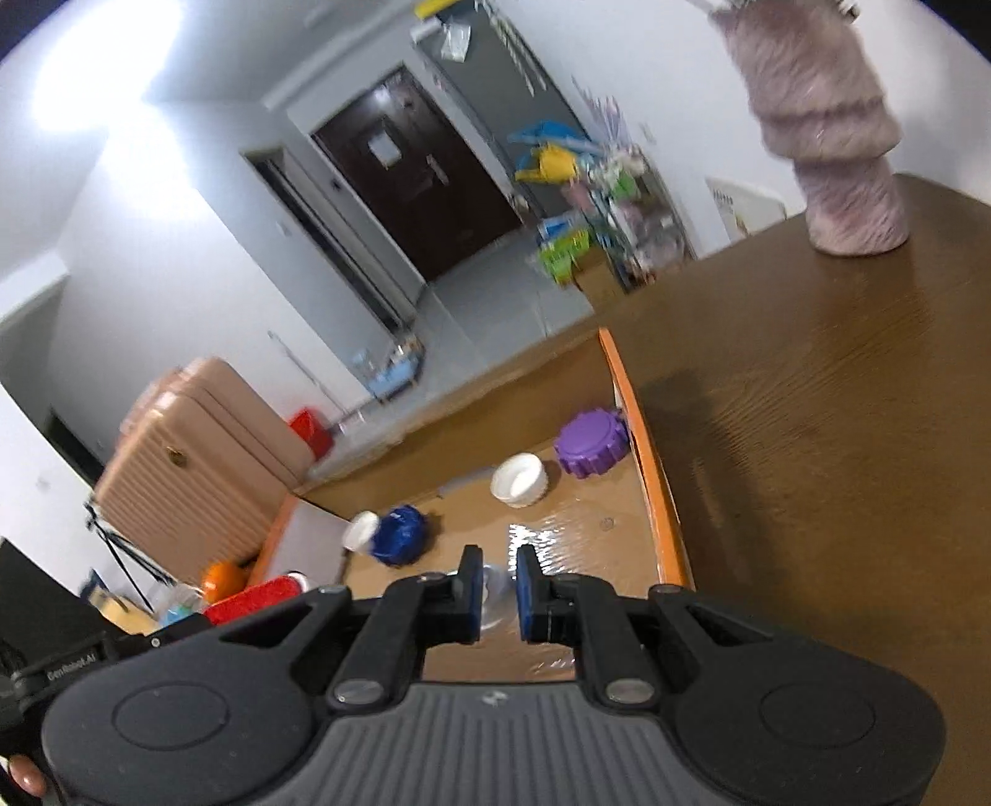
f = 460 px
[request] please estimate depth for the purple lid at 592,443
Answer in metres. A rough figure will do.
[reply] 0.31 m
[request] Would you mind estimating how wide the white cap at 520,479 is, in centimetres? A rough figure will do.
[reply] 4 cm
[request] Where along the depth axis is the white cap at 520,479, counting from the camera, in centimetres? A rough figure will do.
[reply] 33 cm
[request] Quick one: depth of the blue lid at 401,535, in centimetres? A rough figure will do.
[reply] 36 cm
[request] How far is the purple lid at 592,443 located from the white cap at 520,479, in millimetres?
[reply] 57 mm
